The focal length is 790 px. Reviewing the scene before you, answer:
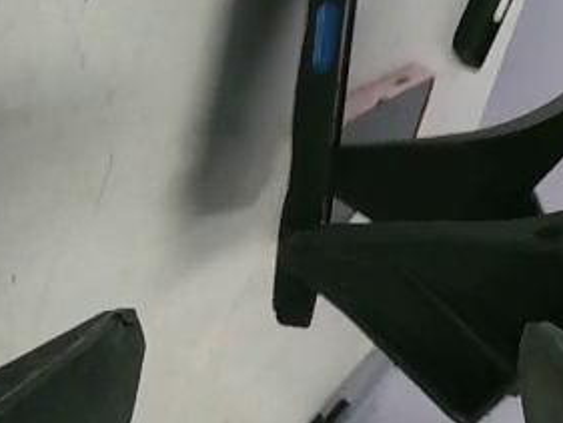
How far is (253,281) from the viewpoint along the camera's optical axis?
14.49 inches

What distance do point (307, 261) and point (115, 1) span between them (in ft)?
0.300

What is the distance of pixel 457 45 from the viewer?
0.521 m

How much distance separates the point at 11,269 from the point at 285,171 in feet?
0.529

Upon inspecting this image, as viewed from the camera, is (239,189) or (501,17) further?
(501,17)

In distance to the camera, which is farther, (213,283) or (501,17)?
(501,17)

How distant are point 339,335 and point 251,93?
0.325 metres

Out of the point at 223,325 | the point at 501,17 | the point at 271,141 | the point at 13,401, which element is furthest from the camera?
the point at 501,17

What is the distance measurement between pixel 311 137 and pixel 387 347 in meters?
0.069

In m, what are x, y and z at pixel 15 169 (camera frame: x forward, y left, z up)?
(0.194, 0.063, 0.010)

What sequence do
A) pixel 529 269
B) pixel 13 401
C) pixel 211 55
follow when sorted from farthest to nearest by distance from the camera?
pixel 211 55
pixel 529 269
pixel 13 401

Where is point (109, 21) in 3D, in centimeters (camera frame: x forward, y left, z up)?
(20.2, 4.2, 4.7)

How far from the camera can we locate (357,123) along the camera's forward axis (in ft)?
1.212

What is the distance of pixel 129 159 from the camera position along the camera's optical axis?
0.235 m

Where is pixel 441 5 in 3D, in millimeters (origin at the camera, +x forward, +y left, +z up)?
(458, -94, 120)

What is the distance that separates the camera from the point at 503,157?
303 millimetres

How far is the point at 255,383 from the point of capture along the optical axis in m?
0.439

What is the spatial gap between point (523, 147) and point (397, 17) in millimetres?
125

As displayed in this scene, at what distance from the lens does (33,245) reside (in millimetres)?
211

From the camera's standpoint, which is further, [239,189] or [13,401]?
[239,189]

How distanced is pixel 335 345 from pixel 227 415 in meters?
0.174

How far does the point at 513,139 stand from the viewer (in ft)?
0.985

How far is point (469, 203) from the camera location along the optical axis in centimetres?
31.2
